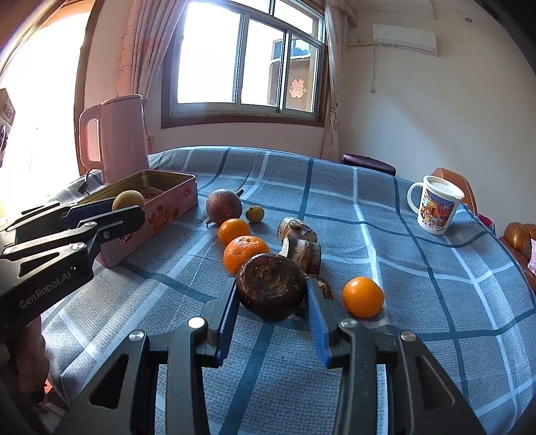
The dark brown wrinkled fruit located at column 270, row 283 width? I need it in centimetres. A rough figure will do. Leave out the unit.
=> 4
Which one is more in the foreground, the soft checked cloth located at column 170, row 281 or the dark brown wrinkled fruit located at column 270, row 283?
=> dark brown wrinkled fruit
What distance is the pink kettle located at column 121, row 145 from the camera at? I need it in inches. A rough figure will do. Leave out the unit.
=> 14
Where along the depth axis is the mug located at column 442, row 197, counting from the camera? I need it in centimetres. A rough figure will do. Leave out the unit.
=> 27
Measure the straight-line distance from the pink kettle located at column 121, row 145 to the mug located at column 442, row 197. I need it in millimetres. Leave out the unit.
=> 686
